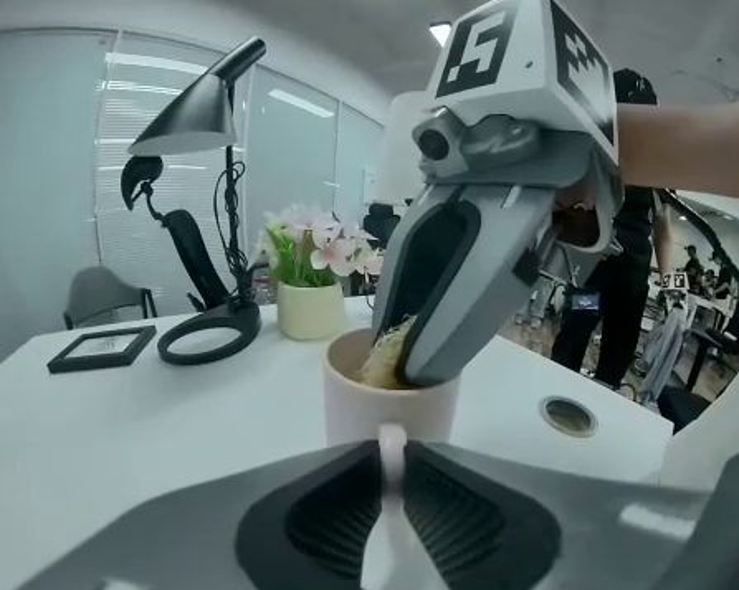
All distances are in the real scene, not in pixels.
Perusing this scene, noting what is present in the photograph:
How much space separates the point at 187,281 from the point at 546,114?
6.854 feet

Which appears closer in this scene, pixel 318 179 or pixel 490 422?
pixel 490 422

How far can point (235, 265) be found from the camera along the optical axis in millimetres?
418

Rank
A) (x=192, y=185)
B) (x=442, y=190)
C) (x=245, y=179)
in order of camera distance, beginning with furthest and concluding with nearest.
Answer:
(x=245, y=179) → (x=192, y=185) → (x=442, y=190)

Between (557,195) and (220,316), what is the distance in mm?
466

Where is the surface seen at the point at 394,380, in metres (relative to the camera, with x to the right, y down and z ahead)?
(0.012, 0.041, 0.115)

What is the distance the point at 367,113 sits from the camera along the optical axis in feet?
9.207

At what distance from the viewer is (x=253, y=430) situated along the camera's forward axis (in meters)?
0.185

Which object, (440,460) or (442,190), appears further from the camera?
(442,190)

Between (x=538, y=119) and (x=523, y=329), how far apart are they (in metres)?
2.974

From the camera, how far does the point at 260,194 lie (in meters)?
2.044

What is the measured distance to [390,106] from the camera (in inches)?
14.20

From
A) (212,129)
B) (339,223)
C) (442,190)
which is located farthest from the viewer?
(339,223)

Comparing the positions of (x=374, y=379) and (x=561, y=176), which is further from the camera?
(x=374, y=379)

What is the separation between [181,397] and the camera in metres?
0.215

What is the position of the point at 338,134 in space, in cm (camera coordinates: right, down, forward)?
(-36.2, -178.9, 256.2)

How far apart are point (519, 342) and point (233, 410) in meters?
2.572

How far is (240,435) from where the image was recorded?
178mm

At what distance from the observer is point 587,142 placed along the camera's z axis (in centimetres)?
6.8

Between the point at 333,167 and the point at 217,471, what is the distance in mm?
2937

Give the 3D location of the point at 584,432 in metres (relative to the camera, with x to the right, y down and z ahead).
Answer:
(0.206, 0.128, 0.170)

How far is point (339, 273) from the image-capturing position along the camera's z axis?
1.088ft

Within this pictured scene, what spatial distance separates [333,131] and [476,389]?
2983 millimetres
